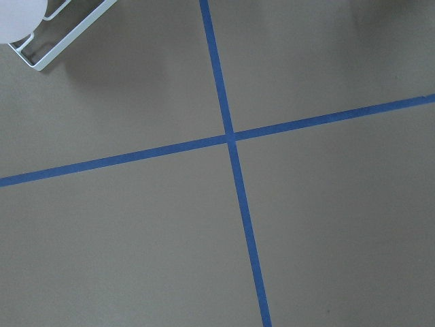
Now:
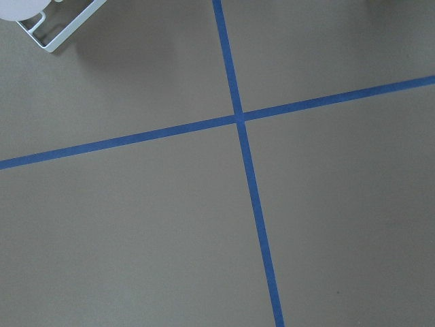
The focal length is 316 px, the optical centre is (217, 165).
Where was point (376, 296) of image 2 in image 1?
[366, 314]
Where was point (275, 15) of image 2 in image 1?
[266, 35]
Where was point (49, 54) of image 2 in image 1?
[37, 73]
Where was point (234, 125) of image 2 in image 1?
[225, 144]
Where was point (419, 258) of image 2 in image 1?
[408, 277]
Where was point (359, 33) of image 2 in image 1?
[348, 54]
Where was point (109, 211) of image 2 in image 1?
[98, 231]
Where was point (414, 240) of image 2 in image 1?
[402, 259]
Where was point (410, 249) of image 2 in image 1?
[398, 268]
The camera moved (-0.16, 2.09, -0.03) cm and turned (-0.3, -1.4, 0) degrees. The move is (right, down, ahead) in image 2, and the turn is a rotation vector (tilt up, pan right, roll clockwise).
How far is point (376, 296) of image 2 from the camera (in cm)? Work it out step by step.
In image 1: (366, 314)
Lens distortion: small
With the camera's turn undone = (366, 314) rotated by (0.3, 1.4, 0) degrees = (375, 314)
Shift in y = 314 - 296 = 18 px
Pixels from centre = 314 - 165 = 149 px
Depth = (focal length × move down - pixels from centre × move ahead) / shift = (316 × 2.09 - 149 × (-0.03)) / 18 = (660.44 - (-4.47)) / 18 = 664.91 / 18 = 36.9 cm
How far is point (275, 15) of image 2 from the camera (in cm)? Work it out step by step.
In image 1: (266, 35)
Lens distortion: small
With the camera's turn undone = (266, 35) rotated by (0.3, 1.4, 0) degrees = (274, 33)
Shift in y = 33 - 15 = 18 px
Pixels from centre = 33 - 165 = -132 px
Depth = (focal length × move down - pixels from centre × move ahead) / shift = (316 × 2.09 - (-132) × (-0.03)) / 18 = (660.44 - 3.96) / 18 = 656.48 / 18 = 36.5 cm
